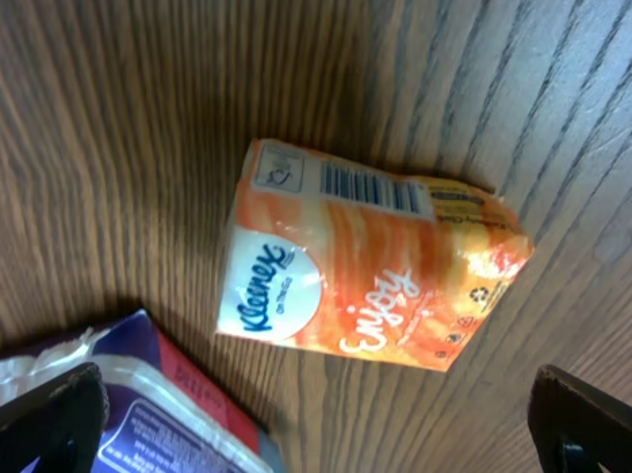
- Next target the orange Kleenex tissue pack: what gripper-frame move gets the fingertips there? Use cm. No need to be exact. Use signs: + is right and up and forward.
= (1, 2, 2)
